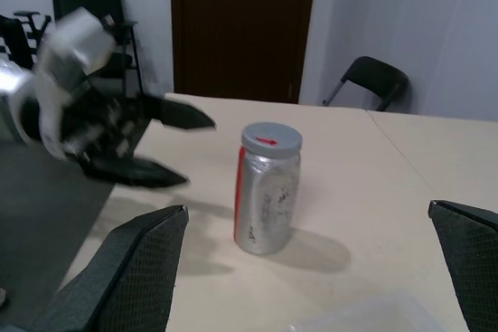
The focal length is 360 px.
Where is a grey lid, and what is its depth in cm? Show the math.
Position in the image: (267, 138)
Edge pixels: (242, 134), (301, 146)
Size in pixels = sqrt((301 - 242)^2 + (146 - 134)^2) = 60 px
Physical size ≈ 4.8 cm
Distance = focal length * physical size / size in pixels = 360 * 4.8 / 60 = 28.8 cm
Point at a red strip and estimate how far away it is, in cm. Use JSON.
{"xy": [241, 151], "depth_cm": 28.4}
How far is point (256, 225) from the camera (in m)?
0.30
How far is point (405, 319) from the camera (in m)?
0.28
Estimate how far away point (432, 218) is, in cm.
10.2
